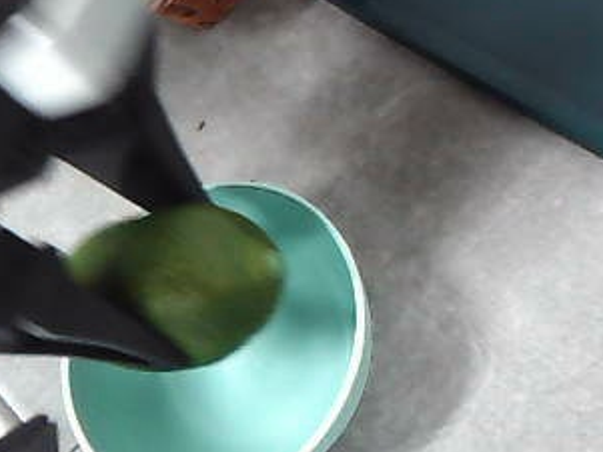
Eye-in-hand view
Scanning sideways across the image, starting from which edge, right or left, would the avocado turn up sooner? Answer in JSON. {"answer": "left"}
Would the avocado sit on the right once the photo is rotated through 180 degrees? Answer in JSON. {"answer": "yes"}
